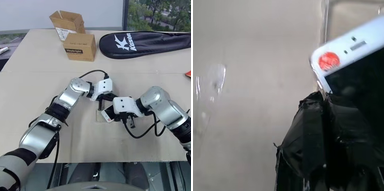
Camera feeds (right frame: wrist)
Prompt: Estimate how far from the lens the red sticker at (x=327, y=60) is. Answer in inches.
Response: 4.3

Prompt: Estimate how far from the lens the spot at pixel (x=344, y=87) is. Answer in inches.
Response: 4.2

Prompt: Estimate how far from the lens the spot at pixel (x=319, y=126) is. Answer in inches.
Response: 2.6

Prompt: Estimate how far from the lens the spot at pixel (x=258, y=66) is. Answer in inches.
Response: 4.8

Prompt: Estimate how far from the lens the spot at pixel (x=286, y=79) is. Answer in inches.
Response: 4.7

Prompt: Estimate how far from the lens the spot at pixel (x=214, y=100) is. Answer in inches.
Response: 4.8

